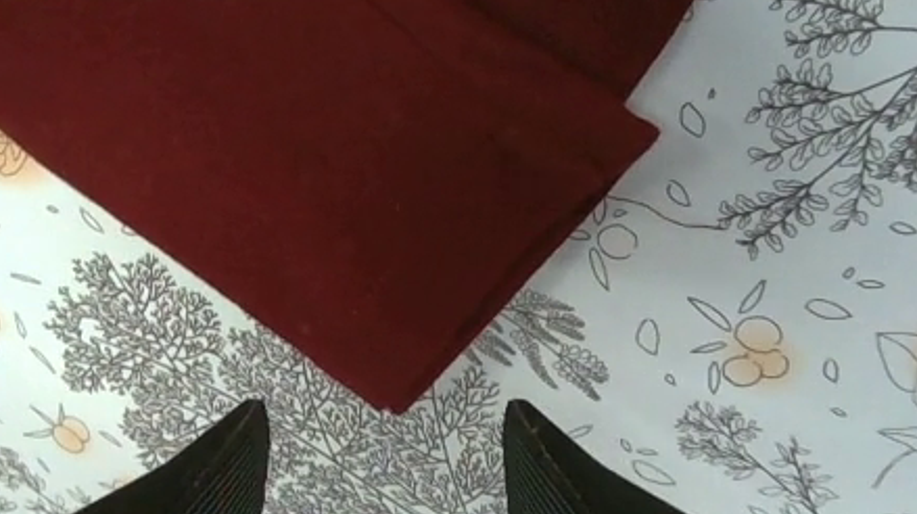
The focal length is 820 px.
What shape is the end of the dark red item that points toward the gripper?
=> It comes to a pointed corner with fairly straight edges on both sides.
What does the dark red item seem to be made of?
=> Soft woven or knit fabric
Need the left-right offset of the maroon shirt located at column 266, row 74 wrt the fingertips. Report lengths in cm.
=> 2.5 cm to the left
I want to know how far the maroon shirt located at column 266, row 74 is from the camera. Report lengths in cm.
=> 17.3 cm
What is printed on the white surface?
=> It has line drawings of leafy sprigs and loose leaves, with some small round shapes tinted orange.
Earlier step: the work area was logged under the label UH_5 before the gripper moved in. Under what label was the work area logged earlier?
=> The work area was logged under the label UH_5.
